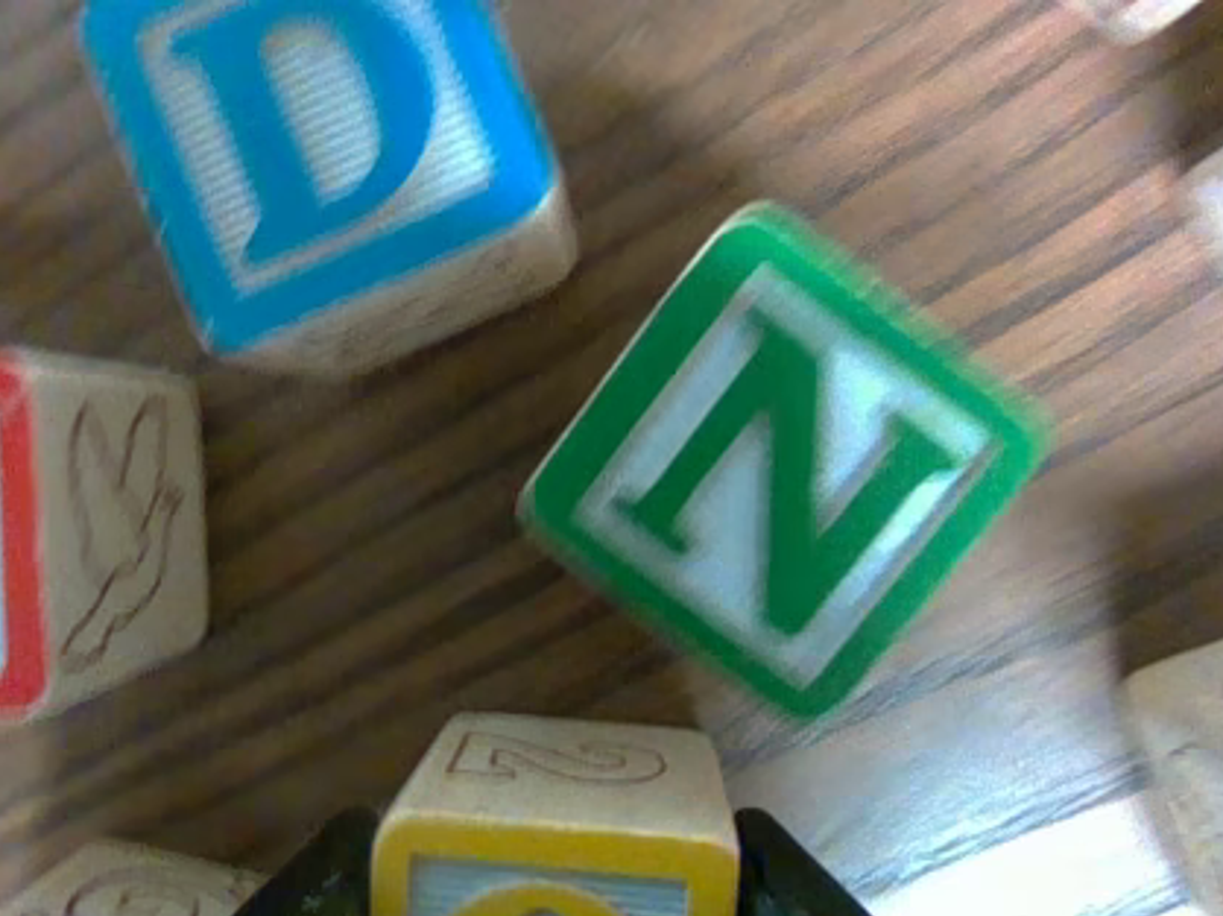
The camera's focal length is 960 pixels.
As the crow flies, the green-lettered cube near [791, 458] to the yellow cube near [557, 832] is 3.4 centimetres.
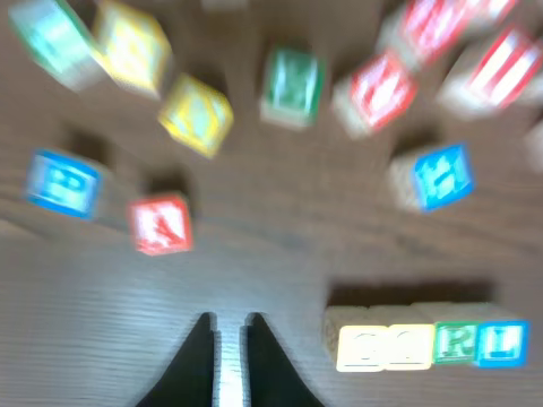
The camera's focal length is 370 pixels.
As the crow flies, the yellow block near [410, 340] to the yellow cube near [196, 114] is 18.9 centimetres.
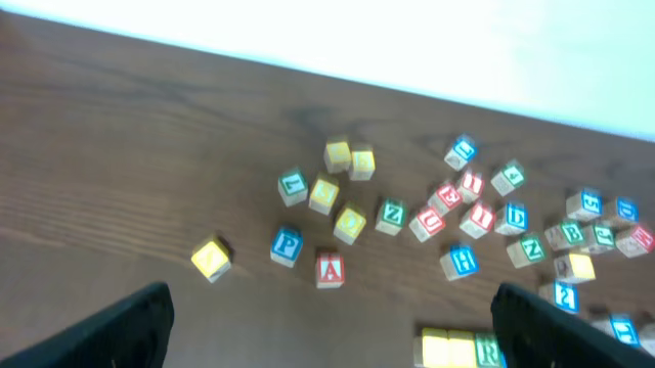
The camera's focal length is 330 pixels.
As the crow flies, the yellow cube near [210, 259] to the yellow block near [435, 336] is 26.3 centimetres.
